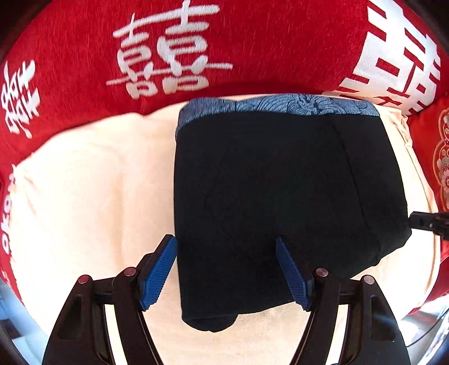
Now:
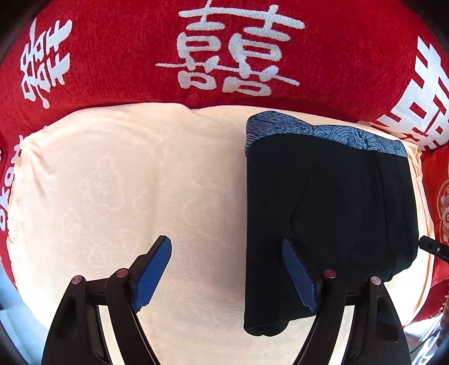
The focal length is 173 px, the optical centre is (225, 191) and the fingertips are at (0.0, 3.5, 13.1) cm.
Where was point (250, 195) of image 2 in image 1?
[177, 184]
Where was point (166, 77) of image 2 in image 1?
[117, 92]
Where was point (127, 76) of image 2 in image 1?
[85, 98]
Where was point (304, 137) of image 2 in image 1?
[225, 115]
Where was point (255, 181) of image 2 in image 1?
[179, 170]
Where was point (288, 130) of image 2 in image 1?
[206, 112]
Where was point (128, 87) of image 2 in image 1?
[89, 108]
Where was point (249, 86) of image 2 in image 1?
[185, 82]
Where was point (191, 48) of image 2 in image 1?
[129, 61]
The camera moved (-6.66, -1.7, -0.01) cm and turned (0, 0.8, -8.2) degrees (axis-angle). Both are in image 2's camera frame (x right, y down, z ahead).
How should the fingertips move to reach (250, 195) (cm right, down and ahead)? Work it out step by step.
Match in image 1: (177, 184)
Lens distortion: small
Without the rotation = (177, 184) rotated by (0, -0.8, 8.2) degrees = (176, 177)
Parallax in x = 176 − 250 = -74 px
Pixels from centre = 176 − 225 = -49 px
Depth = (focal length × move right − pixels from centre × move ahead) ÷ parallax = (173 × (-6.66) − (-49) × (-0.01)) ÷ (-74) = (-1152.18 − 0.49) ÷ (-74) = -1152.67 ÷ (-74) = 15.6 cm
Right of the camera = (x − centre x) × depth ÷ focal length = (250 − 225) × 15.6 ÷ 173 = 2.3 cm
Down from the camera = (y − centre y) × depth ÷ focal length = (195 − 191) × 15.6 ÷ 173 = 0.4 cm
Offset = (right, down, depth) − fingertips = (2.3, 0.4, 15.6) − (0.0, 3.5, 13.1) = (2.3, -3.1, 2.5) cm
Would the fingertips close on that exact spot? no
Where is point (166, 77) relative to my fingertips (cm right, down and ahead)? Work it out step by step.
Match in image 1: (117, 92)
Lens distortion: too large to triangulate
Estimated depth ≈ 20.3 cm
Right of the camera ≈ -8.7 cm
Down from the camera ≈ -16.8 cm
Offset = (right, down, depth) − fingertips = (-8.7, -16.8, 20.3) − (0.0, 3.5, 13.1) = (-8.7, -20.3, 7.2) cm
Would the fingertips close on that exact spot? no
